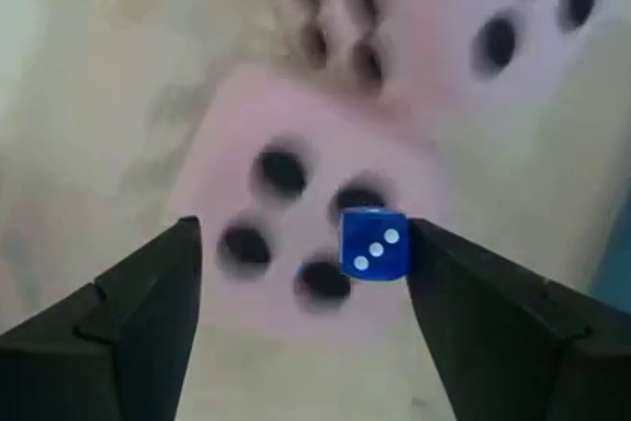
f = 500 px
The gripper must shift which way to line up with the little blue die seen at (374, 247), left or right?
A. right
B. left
A. right
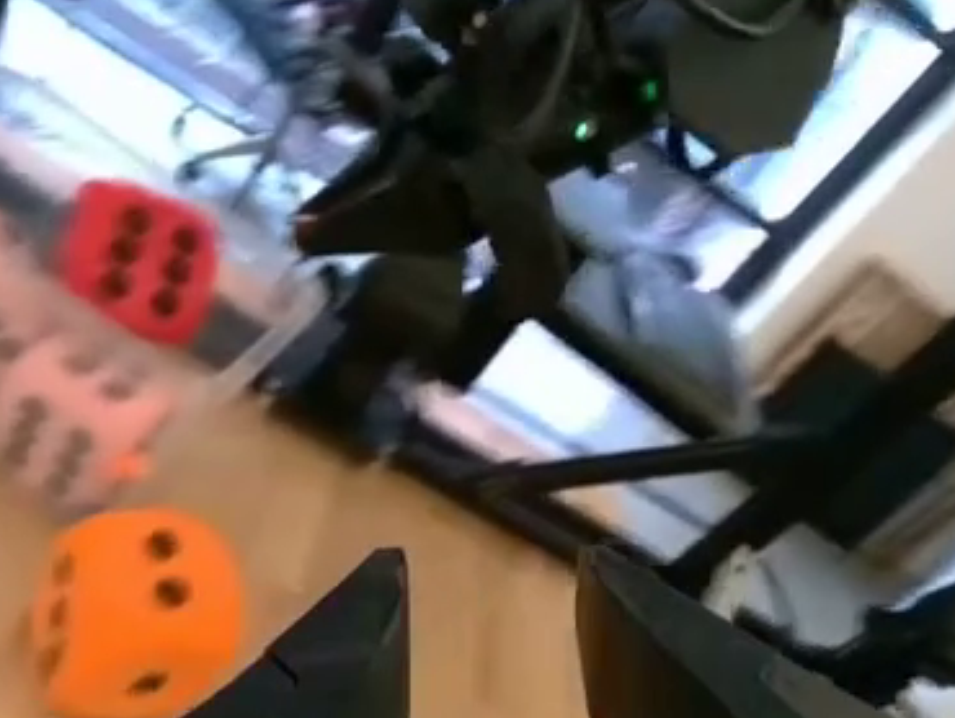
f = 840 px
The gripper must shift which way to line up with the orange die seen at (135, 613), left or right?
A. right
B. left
B. left
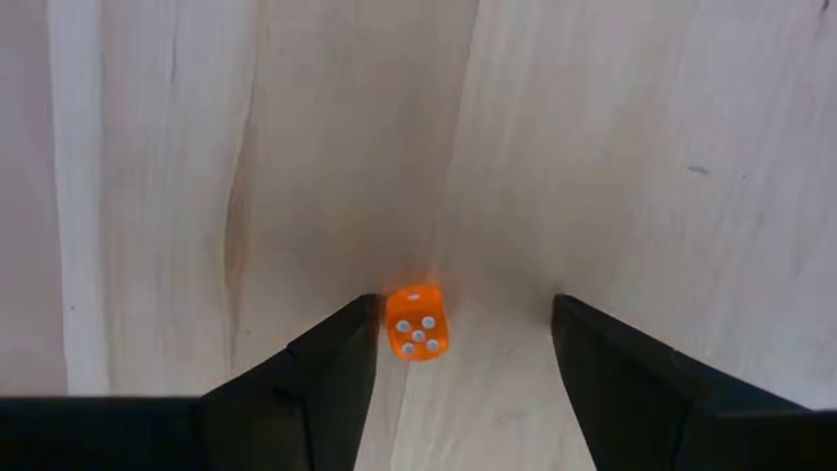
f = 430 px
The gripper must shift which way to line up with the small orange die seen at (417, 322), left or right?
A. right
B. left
B. left
